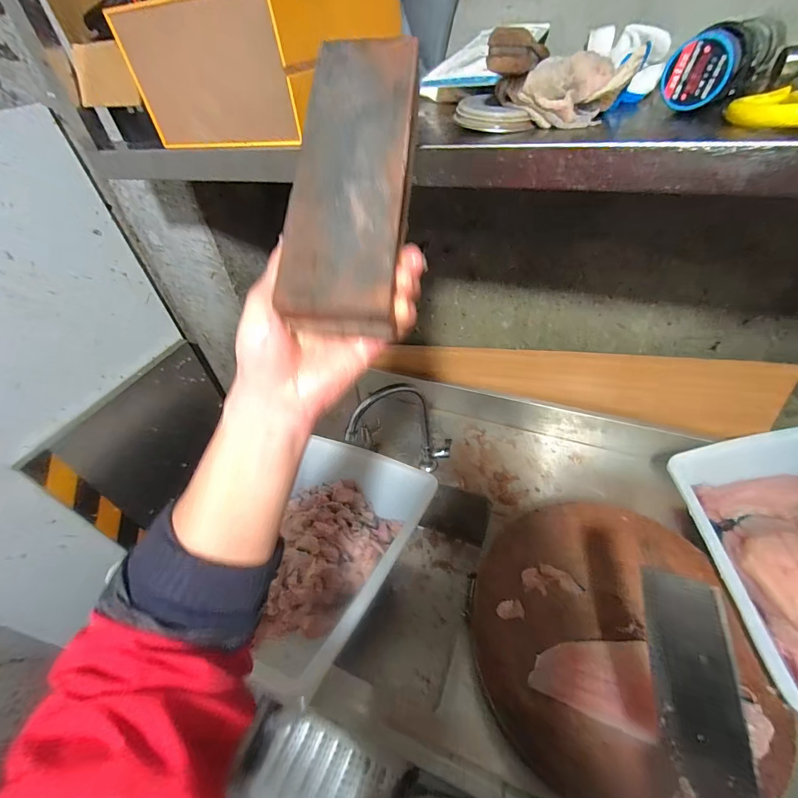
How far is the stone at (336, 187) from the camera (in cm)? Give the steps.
Opposite edges: (364, 38), (332, 333)
Actual size ≈ 20.1 cm
Size in the image = √((364 - 332)² + (333 - 38)²) = 297 px
Focal length ≈ 380 px
Depth = focal length × actual size / size in the image = 380 × 20.1 / 297 = 25.7 cm
